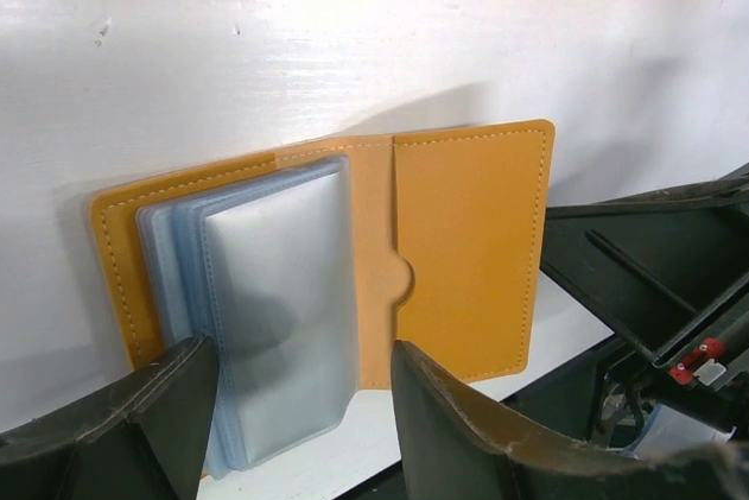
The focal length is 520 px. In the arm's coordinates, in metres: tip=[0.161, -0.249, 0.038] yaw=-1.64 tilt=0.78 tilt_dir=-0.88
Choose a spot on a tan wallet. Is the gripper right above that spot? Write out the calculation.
Tan wallet: pixel (449, 184)
Going straight down, the gripper lands at: (278, 331)
Error right in the picture: about 0.065 m
Error up in the picture: about 0.039 m
Picture right, in the arm's axes = (cos(yaw), sin(yaw)) = (cos(-1.64), sin(-1.64)) = (-0.069, -0.998)
Picture up, in the arm's axes = (-sin(yaw), cos(yaw)) = (0.998, -0.069)
Move = error right * picture right + error up * picture up = 0.065 * (-0.069, -0.998) + 0.039 * (0.998, -0.069) = (0.034, -0.068) m
New position = tip + move = (0.161, -0.249) + (0.034, -0.068) = (0.195, -0.317) m
Distance to move = sqrt(0.034^2 + (-0.068)^2) = 0.076 m
Lined up (within 0.02 m)? 0.076 >= 0.02, so no
